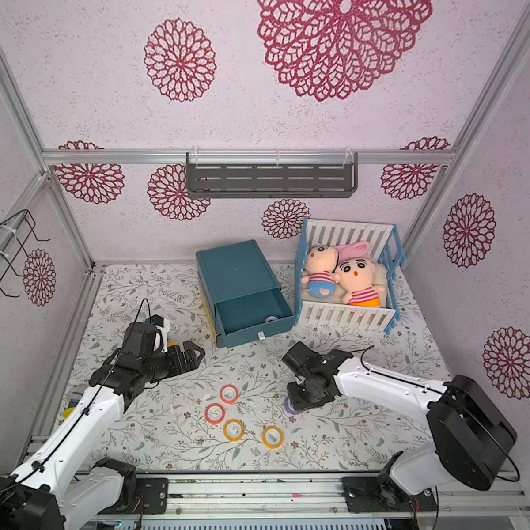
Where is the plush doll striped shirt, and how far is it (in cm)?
(356, 277), 100.6 cm
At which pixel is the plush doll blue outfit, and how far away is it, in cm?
(322, 262), 104.8 cm
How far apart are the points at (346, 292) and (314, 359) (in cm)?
40.9
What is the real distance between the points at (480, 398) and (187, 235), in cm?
95.7
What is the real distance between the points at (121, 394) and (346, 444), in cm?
59.2
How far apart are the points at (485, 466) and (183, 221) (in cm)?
100.2
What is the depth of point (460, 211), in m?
0.967
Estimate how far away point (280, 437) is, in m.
0.836
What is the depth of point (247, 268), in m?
0.918
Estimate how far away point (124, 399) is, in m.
0.569
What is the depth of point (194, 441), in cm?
83.7
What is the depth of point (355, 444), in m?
0.834
